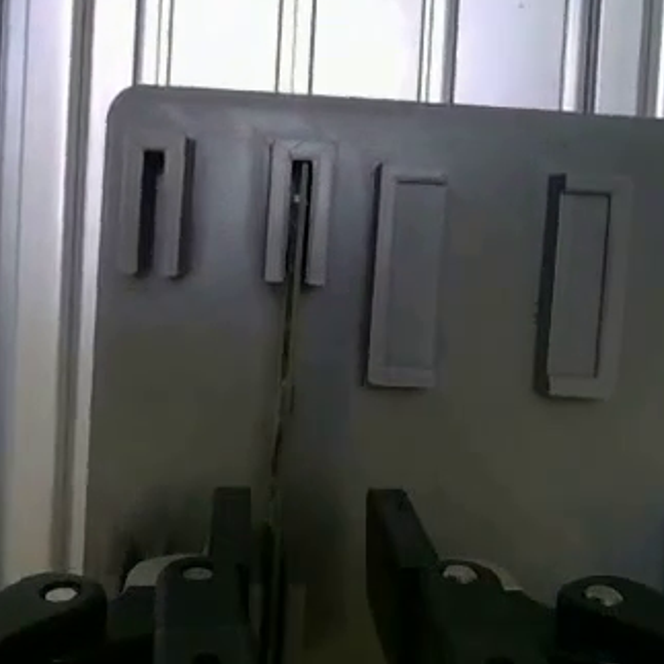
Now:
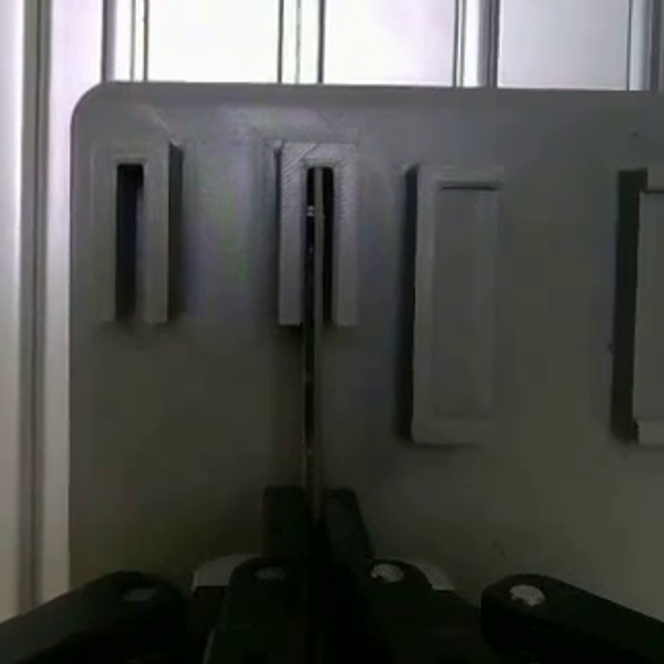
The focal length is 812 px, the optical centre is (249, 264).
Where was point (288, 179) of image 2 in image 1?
[278, 168]
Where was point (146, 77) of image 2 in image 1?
[168, 81]
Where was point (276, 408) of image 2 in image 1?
[262, 352]
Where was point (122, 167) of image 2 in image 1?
[147, 153]
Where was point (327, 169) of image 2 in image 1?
[309, 162]
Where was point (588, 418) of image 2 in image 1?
[514, 370]
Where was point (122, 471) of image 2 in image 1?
[137, 398]
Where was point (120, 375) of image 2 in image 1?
[138, 321]
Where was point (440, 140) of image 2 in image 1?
[402, 141]
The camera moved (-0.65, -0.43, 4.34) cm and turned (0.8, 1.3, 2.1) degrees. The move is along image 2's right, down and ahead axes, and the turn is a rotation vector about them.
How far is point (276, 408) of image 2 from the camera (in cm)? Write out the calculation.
In image 1: (262, 352)
Lens distortion: small
Corrected for the turn = (262, 352) rotated by (-0.8, -1.3, -2.1) degrees = (247, 363)
Shift in y = 363 - 408 = -45 px
Pixels from centre = 363 - 264 = 99 px
Depth = (focal length * move down - pixels from centre * move ahead) / shift = (812 * (-0.43) - 99 * 4.34) / (-45) = (-349.16 - 429.66) / (-45) = -778.82 / (-45) = 17.3 cm
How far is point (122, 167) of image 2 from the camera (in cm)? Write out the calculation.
In image 1: (147, 153)
Lens distortion: small
Corrected for the turn = (147, 153) rotated by (-0.8, -1.3, -2.1) degrees = (125, 168)
Shift in x = 125 - 122 = 3 px, too small to triangulate
Estimated depth ≈ 15.5 cm
